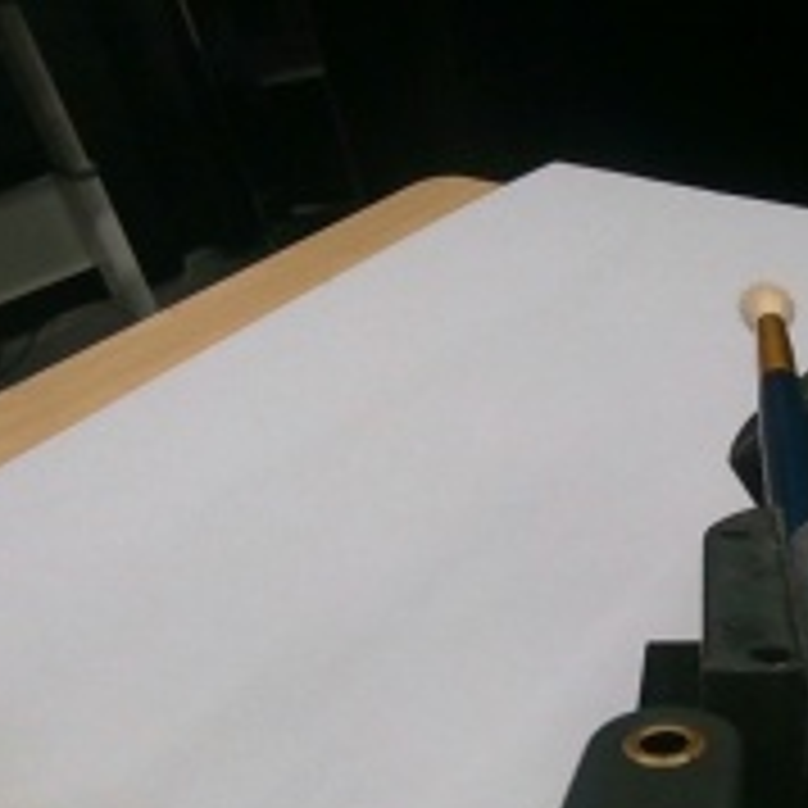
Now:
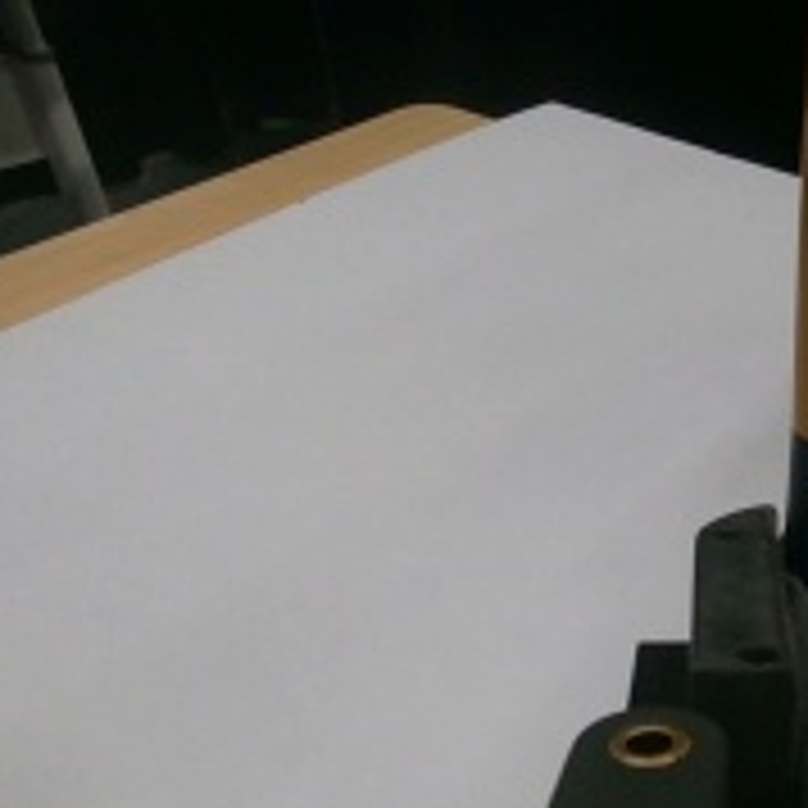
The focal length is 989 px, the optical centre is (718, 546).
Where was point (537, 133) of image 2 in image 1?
[544, 195]
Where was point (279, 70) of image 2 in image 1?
[304, 158]
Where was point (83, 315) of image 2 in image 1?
[134, 409]
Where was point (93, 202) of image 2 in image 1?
[142, 302]
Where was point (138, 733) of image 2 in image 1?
[206, 788]
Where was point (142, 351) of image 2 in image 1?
[189, 437]
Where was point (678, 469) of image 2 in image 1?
[694, 499]
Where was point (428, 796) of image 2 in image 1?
out of view
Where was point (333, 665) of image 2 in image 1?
[380, 711]
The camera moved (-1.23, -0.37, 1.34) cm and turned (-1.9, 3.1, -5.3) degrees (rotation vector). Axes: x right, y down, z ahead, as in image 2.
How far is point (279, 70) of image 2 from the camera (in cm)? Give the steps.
Match in image 1: (304, 158)
Lens distortion: small
With the camera's turn undone = (304, 158) rotated by (1.9, -3.1, 5.3) degrees = (274, 69)
Shift in x = 274 - 279 = -5 px, too small to triangulate
Estimated depth ≈ 197.4 cm
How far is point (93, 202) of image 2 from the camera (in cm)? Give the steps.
Match in image 1: (142, 302)
Lens distortion: small
With the camera's turn undone = (142, 302) rotated by (1.9, -3.1, 5.3) degrees = (90, 201)
Shift in x = 90 - 93 = -3 px, too small to triangulate
Estimated depth ≈ 152.4 cm
